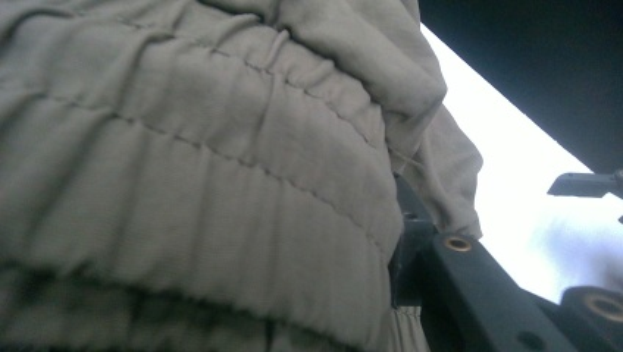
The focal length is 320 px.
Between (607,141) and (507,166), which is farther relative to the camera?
(607,141)

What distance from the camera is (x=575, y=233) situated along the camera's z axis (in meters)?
0.321

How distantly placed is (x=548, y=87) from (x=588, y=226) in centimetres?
19.7

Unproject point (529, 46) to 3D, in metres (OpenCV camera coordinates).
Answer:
(0.300, -0.180, 0.436)

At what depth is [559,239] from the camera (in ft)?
1.017

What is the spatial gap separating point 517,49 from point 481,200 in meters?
0.269

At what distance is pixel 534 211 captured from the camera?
0.321 meters

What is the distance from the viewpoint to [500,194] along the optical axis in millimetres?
320

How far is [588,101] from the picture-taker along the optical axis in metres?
0.412

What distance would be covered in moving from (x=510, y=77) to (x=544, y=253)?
258 mm

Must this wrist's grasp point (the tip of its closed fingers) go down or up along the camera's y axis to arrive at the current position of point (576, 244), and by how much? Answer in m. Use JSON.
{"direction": "down", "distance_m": 0.060}

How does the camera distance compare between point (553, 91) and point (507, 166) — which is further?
point (553, 91)

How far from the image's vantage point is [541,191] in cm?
34.3

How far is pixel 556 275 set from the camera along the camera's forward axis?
0.935 ft

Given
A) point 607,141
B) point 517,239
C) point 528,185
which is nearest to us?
point 517,239

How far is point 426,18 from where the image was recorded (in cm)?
47.9

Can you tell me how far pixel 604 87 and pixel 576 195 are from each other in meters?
0.244

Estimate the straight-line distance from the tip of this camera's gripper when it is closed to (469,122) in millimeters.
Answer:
318

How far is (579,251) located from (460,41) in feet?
1.021

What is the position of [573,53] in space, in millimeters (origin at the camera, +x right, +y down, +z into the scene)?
(347, -163, 419)

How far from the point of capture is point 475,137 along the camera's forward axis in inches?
14.09

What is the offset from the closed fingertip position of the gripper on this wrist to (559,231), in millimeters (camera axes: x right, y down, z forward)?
(238, 47, 203)

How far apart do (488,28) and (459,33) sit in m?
0.039

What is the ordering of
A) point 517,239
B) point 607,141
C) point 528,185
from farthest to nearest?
point 607,141
point 528,185
point 517,239

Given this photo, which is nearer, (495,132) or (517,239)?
(517,239)

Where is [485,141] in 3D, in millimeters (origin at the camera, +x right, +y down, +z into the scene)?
(197, -40, 360)
